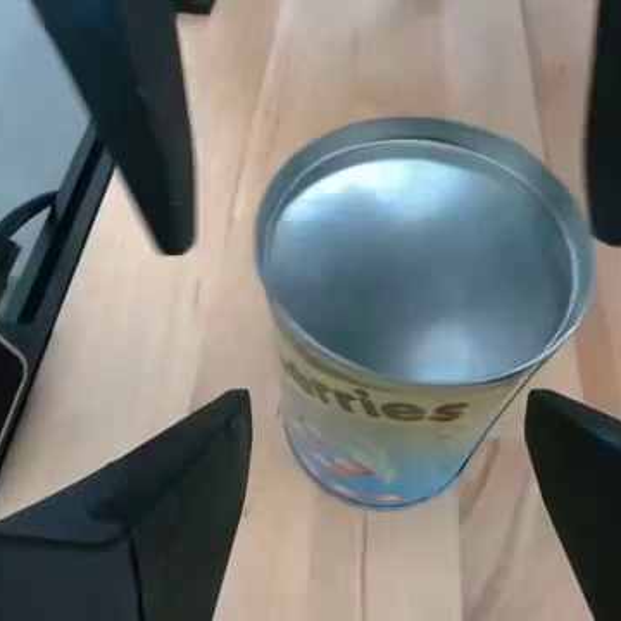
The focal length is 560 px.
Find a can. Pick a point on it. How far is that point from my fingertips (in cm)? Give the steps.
Where the fingertips would meet: pixel (397, 410), depth ≈ 10.9 cm
Can: pixel (426, 249), depth ≈ 10.0 cm
Forward = object depth - fingertip depth = 10.0 - 10.9 = -0.9 cm
Right of the fingertips ≈ 0.4 cm
Down from the fingertips ≈ -3.0 cm
Straight-line distance = √(forward² + right² + down²) = √((-0.9)² + 0.4² + (-3.0)²) = 3.2 cm
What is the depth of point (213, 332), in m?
0.21
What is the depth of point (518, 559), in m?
0.17
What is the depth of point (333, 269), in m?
0.10
